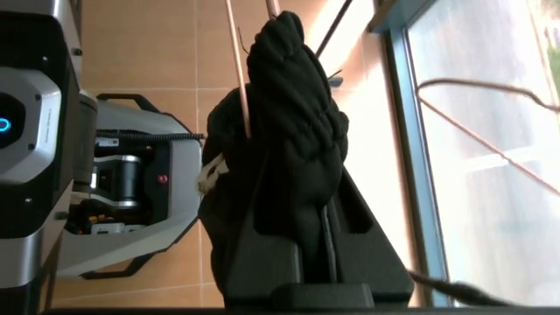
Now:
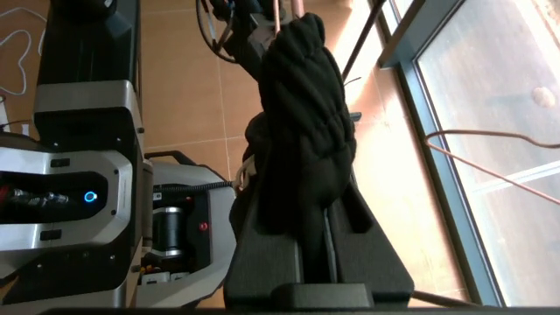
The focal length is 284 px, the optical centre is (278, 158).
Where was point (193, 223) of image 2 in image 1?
[152, 174]
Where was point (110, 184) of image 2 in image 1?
[29, 112]
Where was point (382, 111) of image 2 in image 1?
[365, 79]
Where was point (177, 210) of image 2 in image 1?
[135, 159]
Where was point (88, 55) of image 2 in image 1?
out of view
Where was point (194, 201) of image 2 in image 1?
[155, 151]
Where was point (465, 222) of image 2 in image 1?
[428, 199]
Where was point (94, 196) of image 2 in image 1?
[8, 124]
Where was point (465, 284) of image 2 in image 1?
[416, 256]
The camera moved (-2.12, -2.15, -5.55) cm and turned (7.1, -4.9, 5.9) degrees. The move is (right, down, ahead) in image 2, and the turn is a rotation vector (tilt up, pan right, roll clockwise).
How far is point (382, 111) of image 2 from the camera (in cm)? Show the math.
In image 1: (365, 79)
Lens distortion: small
Without the rotation = (365, 79) rotated by (-7.1, 4.9, -5.9) degrees = (383, 104)
Disparity in y = 104 - 111 = -7 px, too small to triangulate
Depth ≈ 144.4 cm
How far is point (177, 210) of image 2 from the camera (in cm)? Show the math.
In image 1: (135, 159)
Lens distortion: small
Without the rotation = (135, 159) rotated by (-7.1, 4.9, -5.9) degrees = (165, 207)
Disparity in x = 165 - 177 = -12 px
Pixels from centre = 165 - 278 = -113 px
Depth = (focal length × move right - pixels from centre × move ahead) / disparity = (284 × (-2.12) - (-113) × (-5.55)) / (-12) = (-602.08 - 627.15) / (-12) = -1229.23 / (-12) = 102.4 cm
